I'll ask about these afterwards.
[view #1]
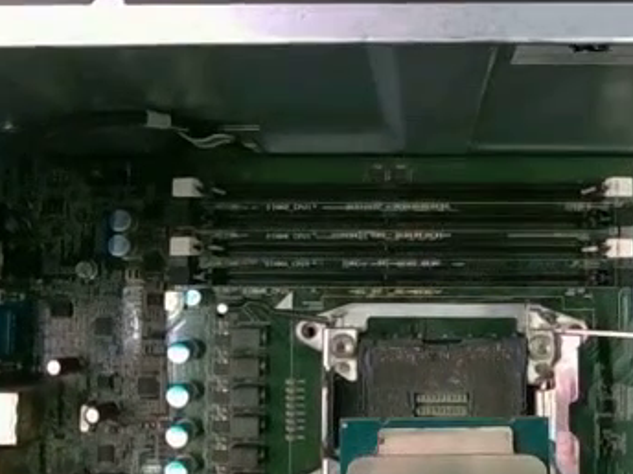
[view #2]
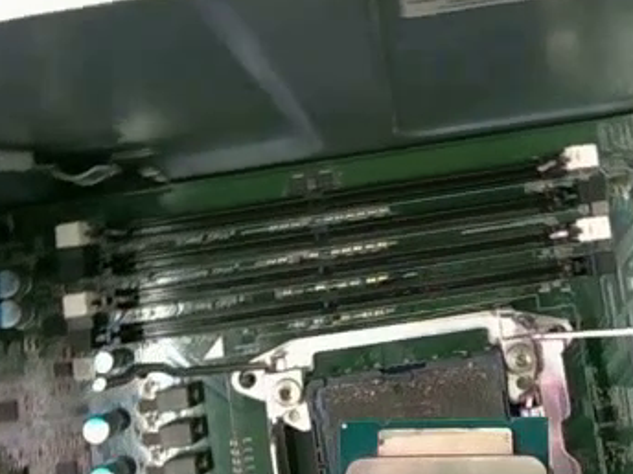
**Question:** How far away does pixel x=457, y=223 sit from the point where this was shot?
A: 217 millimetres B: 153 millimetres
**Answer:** A

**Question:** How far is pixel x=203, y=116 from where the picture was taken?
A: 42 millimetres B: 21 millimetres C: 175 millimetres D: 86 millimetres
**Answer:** C

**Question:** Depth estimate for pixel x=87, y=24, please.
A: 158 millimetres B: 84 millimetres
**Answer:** B

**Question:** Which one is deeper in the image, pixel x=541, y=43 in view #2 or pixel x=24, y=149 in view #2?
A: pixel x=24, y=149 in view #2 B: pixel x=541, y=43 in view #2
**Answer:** A

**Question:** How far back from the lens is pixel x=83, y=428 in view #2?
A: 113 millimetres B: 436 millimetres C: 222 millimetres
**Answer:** C

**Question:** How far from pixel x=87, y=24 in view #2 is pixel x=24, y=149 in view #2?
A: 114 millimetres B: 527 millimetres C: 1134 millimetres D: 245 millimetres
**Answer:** A

